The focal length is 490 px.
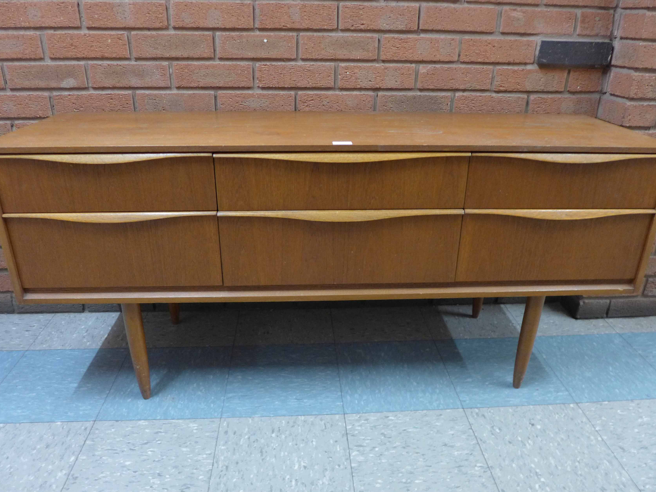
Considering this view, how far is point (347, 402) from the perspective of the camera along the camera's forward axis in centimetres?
158

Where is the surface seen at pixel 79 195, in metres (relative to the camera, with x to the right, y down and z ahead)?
(-0.63, -0.13, 1.25)

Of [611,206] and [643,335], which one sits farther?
[643,335]

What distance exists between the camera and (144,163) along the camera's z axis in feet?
4.04

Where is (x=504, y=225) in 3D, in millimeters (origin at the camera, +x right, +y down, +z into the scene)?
(484, -56, 1340)

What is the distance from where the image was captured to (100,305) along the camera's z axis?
2043mm

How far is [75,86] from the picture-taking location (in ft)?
5.70

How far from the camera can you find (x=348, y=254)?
1352mm

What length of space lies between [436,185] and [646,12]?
42.0 inches

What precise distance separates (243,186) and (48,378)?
102cm

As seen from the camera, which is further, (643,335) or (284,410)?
(643,335)

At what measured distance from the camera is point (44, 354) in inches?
70.2

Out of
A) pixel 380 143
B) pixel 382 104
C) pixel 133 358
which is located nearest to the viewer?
pixel 380 143

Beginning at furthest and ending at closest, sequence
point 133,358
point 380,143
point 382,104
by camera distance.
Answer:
1. point 382,104
2. point 133,358
3. point 380,143

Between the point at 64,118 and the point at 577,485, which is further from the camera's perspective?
the point at 64,118

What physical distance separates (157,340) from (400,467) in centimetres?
104

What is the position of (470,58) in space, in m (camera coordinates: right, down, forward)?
(0.52, -0.68, 1.78)

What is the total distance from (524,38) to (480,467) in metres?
1.46

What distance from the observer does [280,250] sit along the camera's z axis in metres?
1.34

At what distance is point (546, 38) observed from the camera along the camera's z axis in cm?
177

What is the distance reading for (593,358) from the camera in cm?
181

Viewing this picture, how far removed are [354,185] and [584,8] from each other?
1193 mm

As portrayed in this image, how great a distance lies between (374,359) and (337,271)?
21.9 inches
